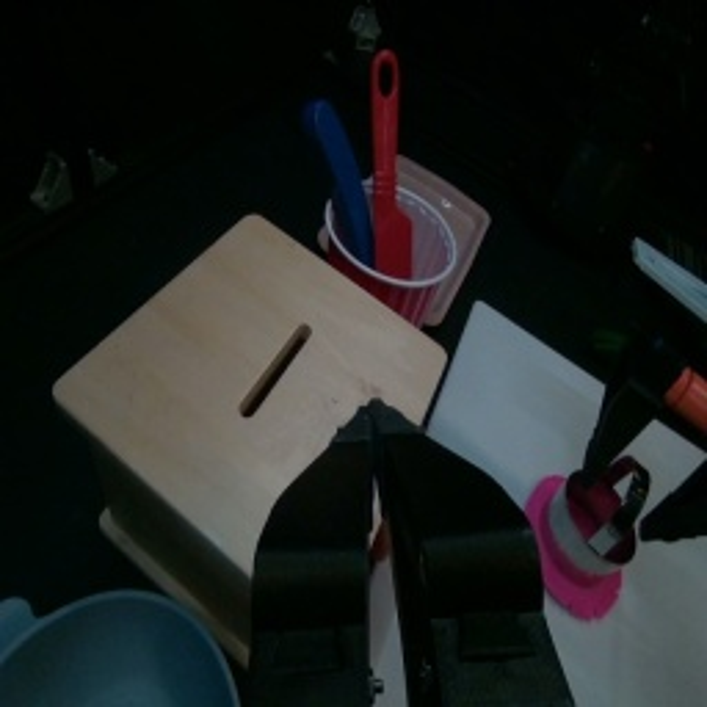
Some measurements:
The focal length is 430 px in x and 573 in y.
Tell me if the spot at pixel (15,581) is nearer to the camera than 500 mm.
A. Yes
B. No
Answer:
A. Yes
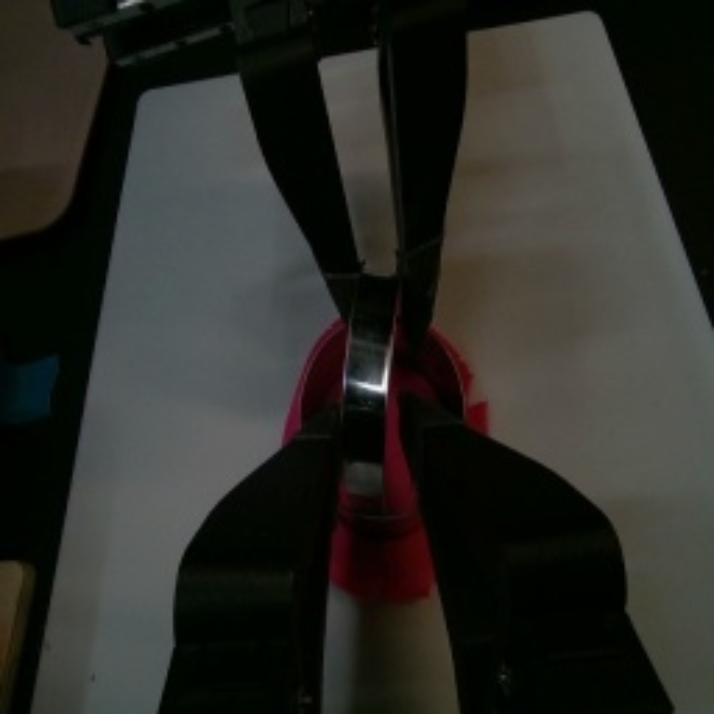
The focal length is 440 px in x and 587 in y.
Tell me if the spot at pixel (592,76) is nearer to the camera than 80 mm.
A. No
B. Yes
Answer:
A. No
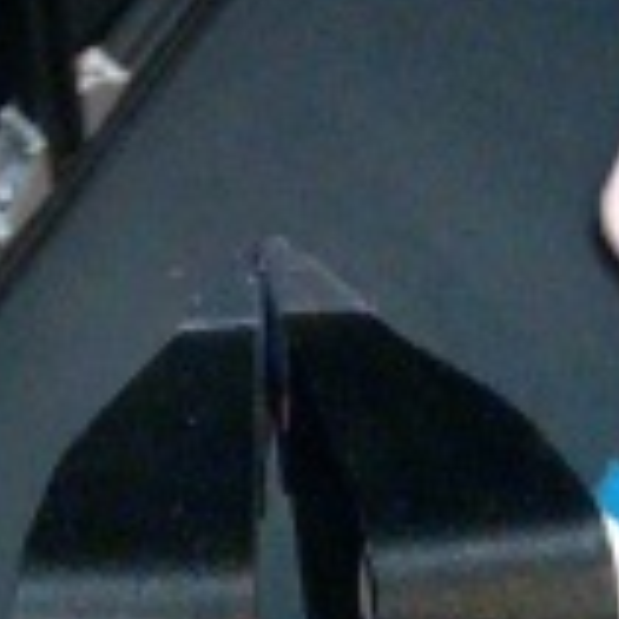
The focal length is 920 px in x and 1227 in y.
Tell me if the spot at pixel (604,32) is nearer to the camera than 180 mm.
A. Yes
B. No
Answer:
B. No
